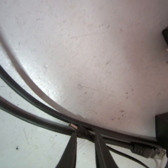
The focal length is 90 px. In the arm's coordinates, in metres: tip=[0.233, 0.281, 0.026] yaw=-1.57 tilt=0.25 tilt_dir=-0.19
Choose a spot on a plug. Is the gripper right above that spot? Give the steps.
Plug: at (83, 131)
Going straight down, the gripper lands at: (83, 130)
Offset right in the picture ≈ 0.000 m
Offset up in the picture ≈ -0.001 m
Picture right, in the arm's axes = (cos(yaw), sin(yaw)) = (cos(-1.57), sin(-1.57)) = (0.001, -1.000)
Picture up, in the arm's axes = (-sin(yaw), cos(yaw)) = (1.000, 0.001)
Move = offset right × picture right + offset up × picture up = 0.000 × (0.001, -1.000) + (-0.001) × (1.000, 0.001) = (-0.001, 0.000) m
Goal = tip + move = (0.233, 0.281) + (-0.001, 0.000) = (0.232, 0.281) m
Length of the move = √((-0.001)² + 0.000²) = 0.001 m
Lined up (within 0.02 m)? 0.001 < 0.02, so yes
